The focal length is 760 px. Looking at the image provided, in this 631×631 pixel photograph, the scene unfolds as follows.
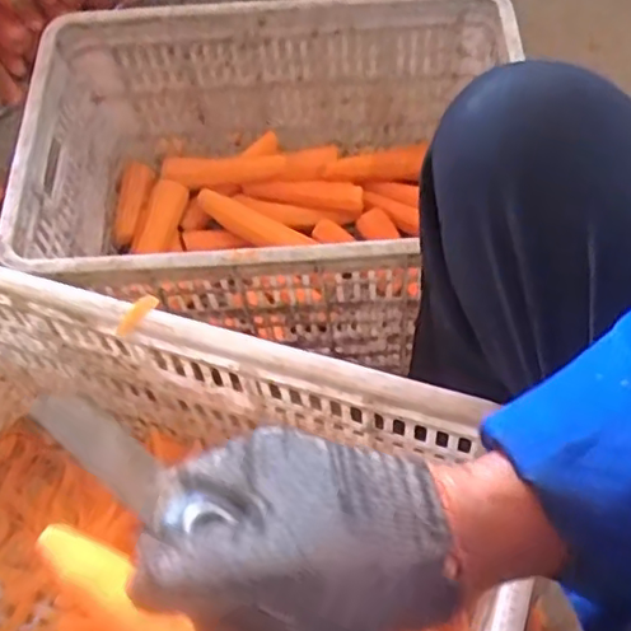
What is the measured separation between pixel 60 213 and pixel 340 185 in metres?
0.354

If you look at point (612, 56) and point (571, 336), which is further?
point (612, 56)

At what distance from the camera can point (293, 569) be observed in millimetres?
256

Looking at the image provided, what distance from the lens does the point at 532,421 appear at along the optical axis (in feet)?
0.990

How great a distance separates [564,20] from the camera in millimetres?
1425

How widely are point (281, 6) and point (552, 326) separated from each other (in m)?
0.619

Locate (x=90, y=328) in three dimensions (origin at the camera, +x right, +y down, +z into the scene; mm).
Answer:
(-191, 12, 657)

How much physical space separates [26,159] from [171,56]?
244mm

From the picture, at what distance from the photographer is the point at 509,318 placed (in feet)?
1.460

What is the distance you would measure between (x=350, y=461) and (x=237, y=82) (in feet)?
2.626

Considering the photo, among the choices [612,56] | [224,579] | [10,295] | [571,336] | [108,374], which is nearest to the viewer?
[224,579]

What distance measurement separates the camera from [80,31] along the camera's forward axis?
92.1 cm

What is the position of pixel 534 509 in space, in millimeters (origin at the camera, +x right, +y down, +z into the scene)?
(84, 74, 286)

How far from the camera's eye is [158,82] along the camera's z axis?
3.251ft

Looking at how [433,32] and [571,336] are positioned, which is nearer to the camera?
[571,336]

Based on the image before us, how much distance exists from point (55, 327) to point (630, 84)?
1175 mm

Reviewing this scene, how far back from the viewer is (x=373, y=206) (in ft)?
3.279

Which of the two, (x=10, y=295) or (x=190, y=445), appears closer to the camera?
(x=10, y=295)

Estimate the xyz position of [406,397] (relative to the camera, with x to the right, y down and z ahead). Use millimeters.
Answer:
(68, 61, 563)

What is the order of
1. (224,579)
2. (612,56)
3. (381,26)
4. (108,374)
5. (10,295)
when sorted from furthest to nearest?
(612,56) → (381,26) → (108,374) → (10,295) → (224,579)

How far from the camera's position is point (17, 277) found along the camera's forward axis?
2.117 feet

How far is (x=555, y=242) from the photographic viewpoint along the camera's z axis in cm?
41.3

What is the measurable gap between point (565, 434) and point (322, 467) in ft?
0.310
